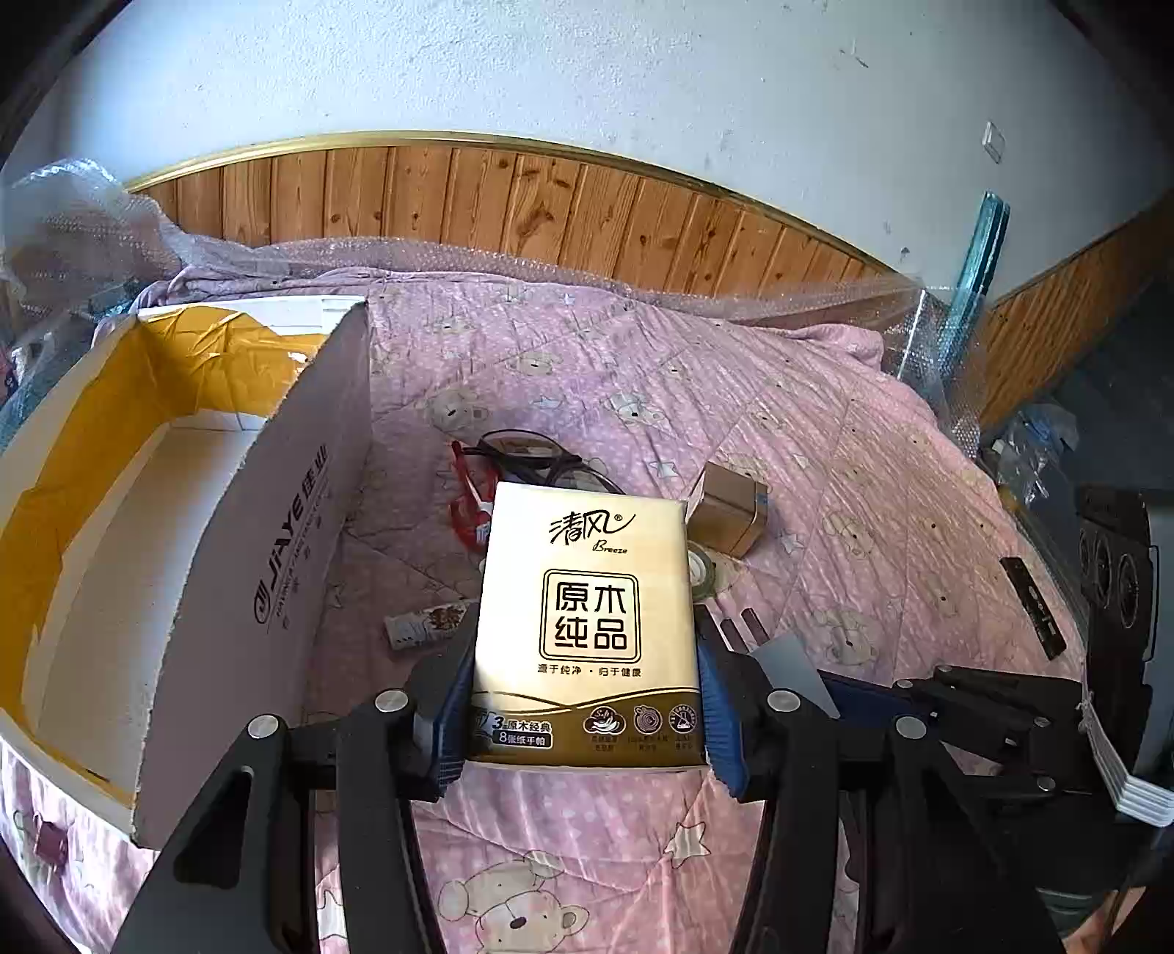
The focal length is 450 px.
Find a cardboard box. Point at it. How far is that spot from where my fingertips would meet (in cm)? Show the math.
Where the fingertips would meet: at (586, 614), depth ≈ 13.1 cm
Cardboard box: at (727, 505), depth ≈ 30.5 cm
Forward = object depth − fingertip depth = 30.5 − 13.1 = 17.4 cm
Right of the fingertips ≈ 9.8 cm
Down from the fingertips ≈ -2.9 cm
Distance = √(forward² + right² + down²) = √(17.4² + 9.8² + (-2.9)²) = 20.2 cm
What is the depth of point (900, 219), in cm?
62.9
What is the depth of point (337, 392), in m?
0.224
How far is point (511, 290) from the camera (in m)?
0.597
